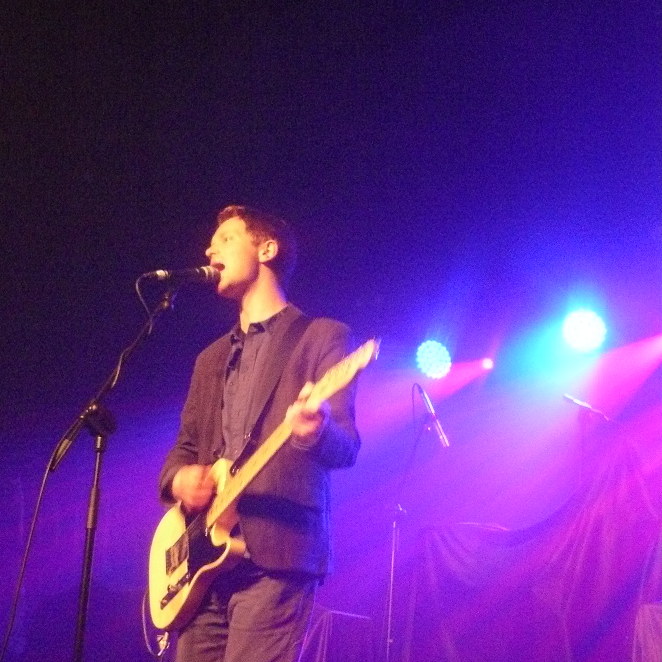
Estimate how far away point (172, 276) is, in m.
2.87
